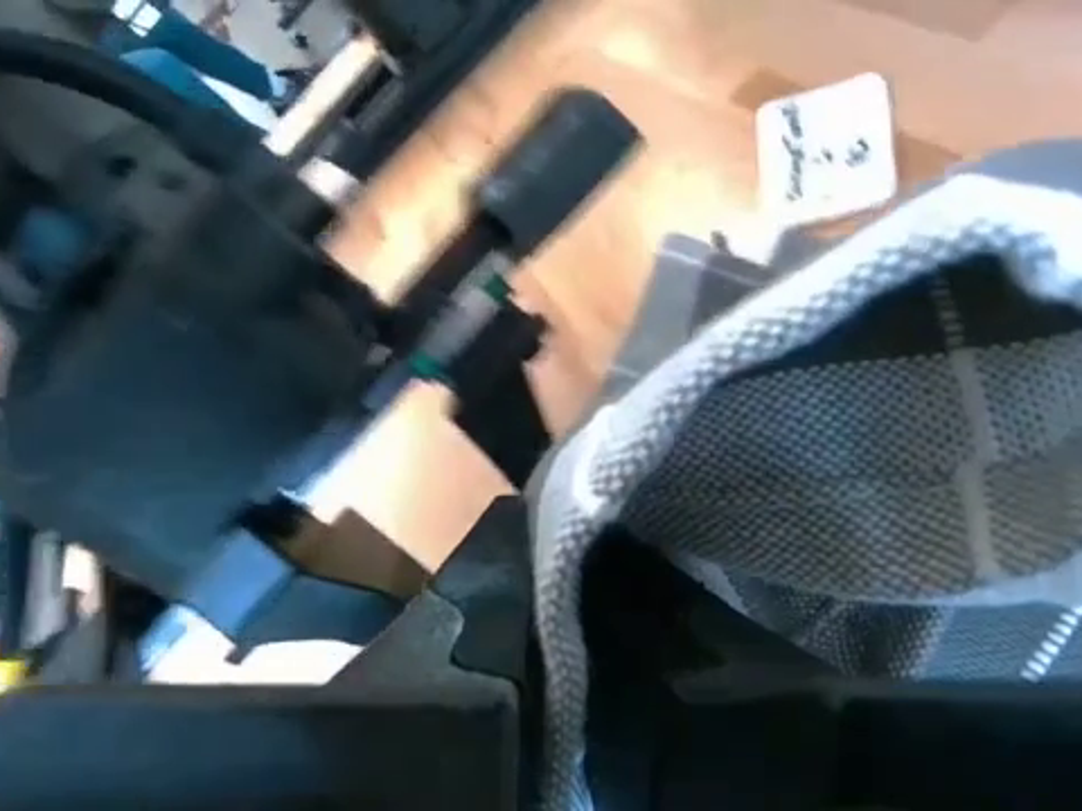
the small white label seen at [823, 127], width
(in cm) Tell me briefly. To fit around the small white label seen at [823, 127], the fingers should spread 3.7 centimetres.
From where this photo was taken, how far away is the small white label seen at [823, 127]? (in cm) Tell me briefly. The small white label seen at [823, 127] is at a depth of 21.7 centimetres.
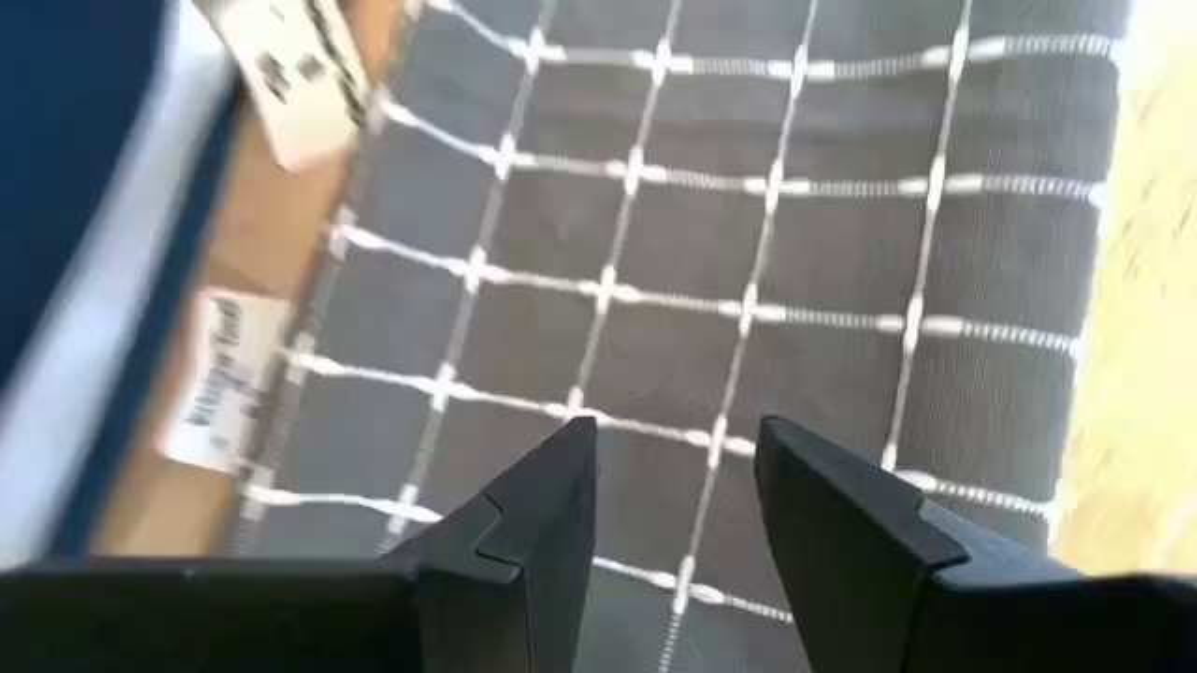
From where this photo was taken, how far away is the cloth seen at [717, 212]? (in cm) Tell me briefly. The cloth seen at [717, 212] is at a depth of 15.9 centimetres.
